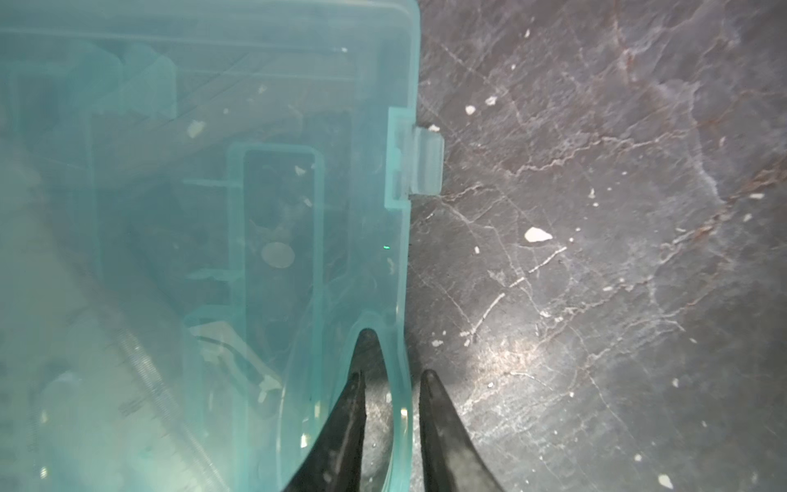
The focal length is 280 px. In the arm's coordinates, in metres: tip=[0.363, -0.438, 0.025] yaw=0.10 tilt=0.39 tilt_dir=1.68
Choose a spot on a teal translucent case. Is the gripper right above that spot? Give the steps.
Teal translucent case: at (217, 154)
Spot straight below the gripper: (393, 386)
Error right in the image: about -0.057 m
Error up in the image: about 0.076 m
Image right, in the arm's axes = (cos(yaw), sin(yaw)) = (cos(0.10), sin(0.10)) = (0.995, 0.100)
Image up, in the arm's axes = (-sin(yaw), cos(yaw)) = (-0.100, 0.995)
Move = error right * image right + error up * image up = -0.057 * (0.995, 0.100) + 0.076 * (-0.100, 0.995) = (-0.064, 0.070) m
New position = tip + move = (0.363, -0.438) + (-0.064, 0.070) = (0.299, -0.368) m
Length of the move = sqrt((-0.064)^2 + 0.070^2) = 0.095 m
Lined up (within 0.02 m)? 0.095 >= 0.02, so no
